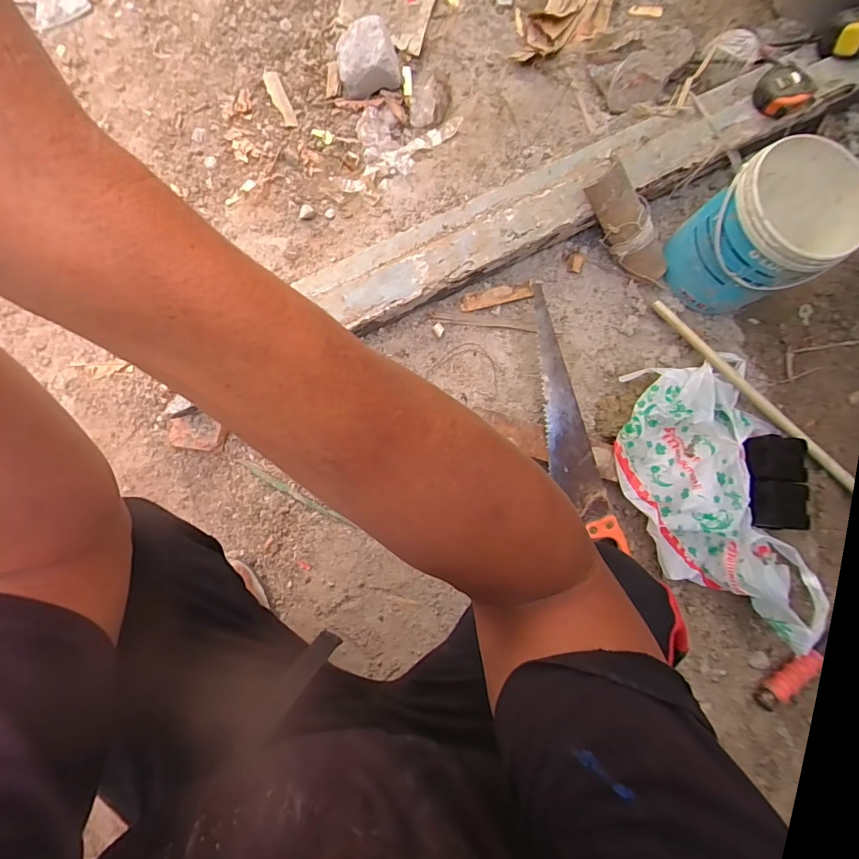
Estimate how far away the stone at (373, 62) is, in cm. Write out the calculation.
Edges: (367, 15), (366, 98)
True size ≈ 14.7 cm
Size in the image = √((367 − 366)² + (98 − 15)²) = 83 px
Focal length ≈ 440 px
Distance from the camera = focal length × true size ÷ size in the image = 440 × 14.7 ÷ 83 = 77.9 cm
